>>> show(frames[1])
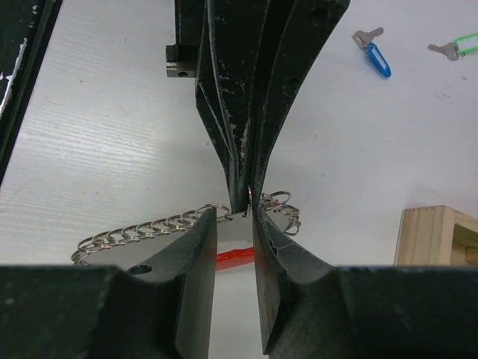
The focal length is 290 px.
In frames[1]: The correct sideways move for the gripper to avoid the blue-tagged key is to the left.
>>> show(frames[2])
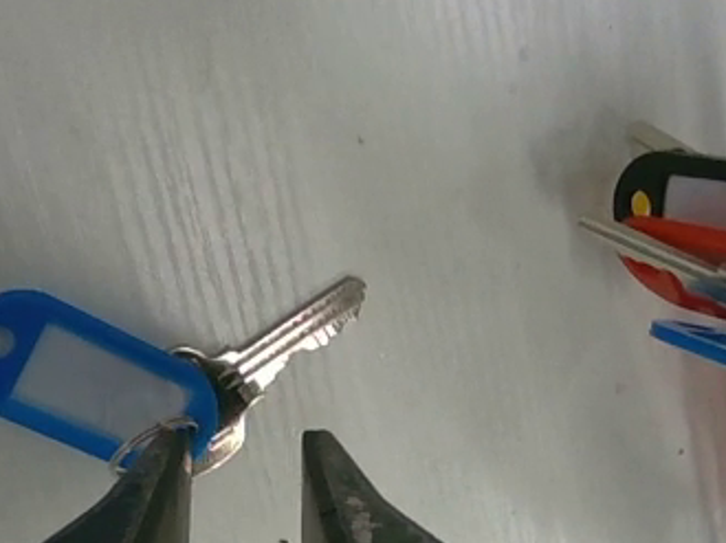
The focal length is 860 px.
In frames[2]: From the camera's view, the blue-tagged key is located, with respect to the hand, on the left.
